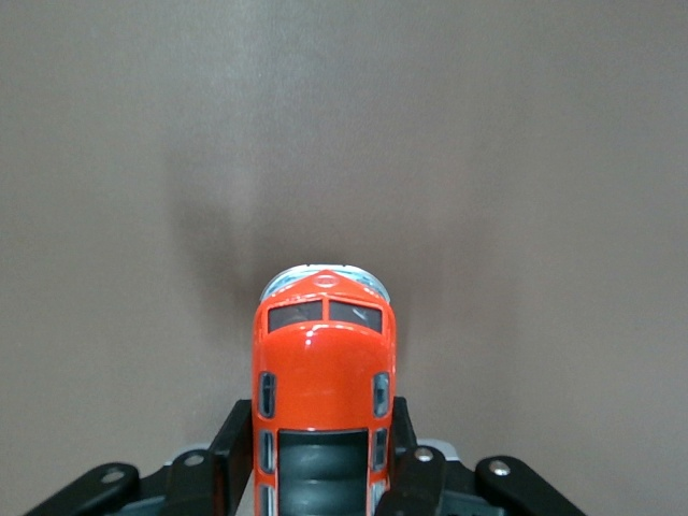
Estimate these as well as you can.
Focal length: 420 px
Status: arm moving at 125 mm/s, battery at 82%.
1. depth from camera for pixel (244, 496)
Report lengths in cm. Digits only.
17.7
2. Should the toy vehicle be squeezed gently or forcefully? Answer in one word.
Gently
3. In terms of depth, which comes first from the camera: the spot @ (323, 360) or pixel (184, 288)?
spot @ (323, 360)
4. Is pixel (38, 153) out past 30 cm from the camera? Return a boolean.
false
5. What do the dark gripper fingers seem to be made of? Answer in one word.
Plastic
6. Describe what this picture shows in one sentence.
A shiny orange toy vehicle with dark windows is held between two black gripper fingers above a plain grey surface.
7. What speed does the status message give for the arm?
125 mm/s
